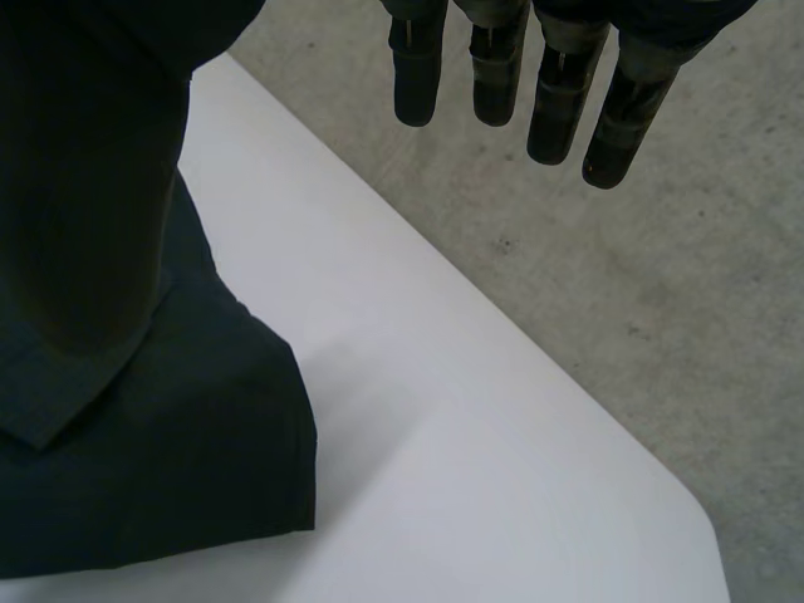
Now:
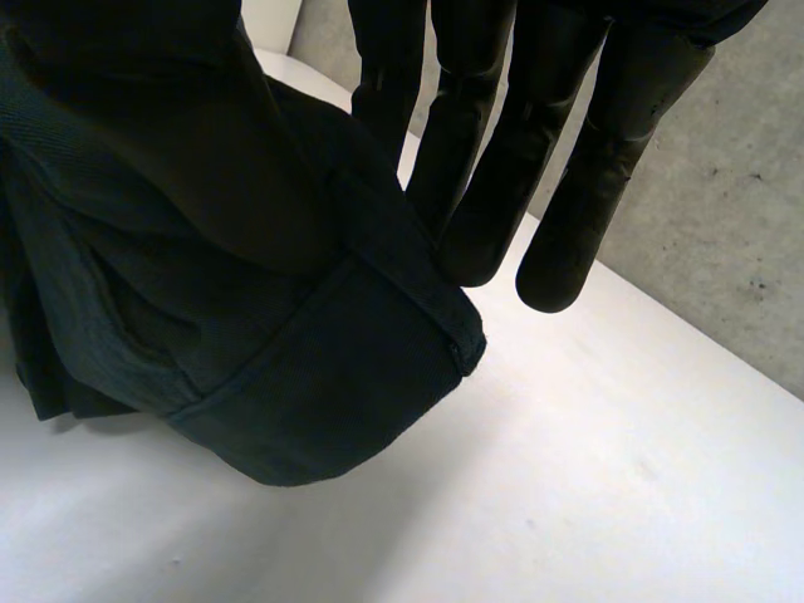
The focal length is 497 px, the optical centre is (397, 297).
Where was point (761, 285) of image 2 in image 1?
[507, 242]
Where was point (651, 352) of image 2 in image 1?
[402, 281]
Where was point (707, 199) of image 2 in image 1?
[477, 168]
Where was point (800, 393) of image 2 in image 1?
[525, 328]
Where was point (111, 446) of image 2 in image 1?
out of view
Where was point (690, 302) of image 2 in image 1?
[459, 251]
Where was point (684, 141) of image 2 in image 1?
[464, 118]
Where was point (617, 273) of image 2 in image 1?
[410, 224]
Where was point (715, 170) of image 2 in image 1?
[483, 145]
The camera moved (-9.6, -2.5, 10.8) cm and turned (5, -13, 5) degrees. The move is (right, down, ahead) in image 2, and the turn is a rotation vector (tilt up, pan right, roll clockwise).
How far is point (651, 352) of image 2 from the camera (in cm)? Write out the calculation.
In image 1: (402, 281)
Lens distortion: small
Without the rotation = (402, 281) rotated by (-5, 13, -5) degrees = (517, 319)
Disparity in x = 517 - 651 = -134 px
Pixels from centre = 517 - 397 = 120 px
Depth = (focal length · move right - pixels from centre · move ahead) / disparity = (497 · (-9.6) - 120 · 10.8) / (-134) = (-4771.2 - 1296) / (-134) = -6067.2 / (-134) = 45.3 cm
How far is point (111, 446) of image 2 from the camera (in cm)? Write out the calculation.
In image 1: out of view, so can't triangulate
Depth by eye ≈ 17.3 cm
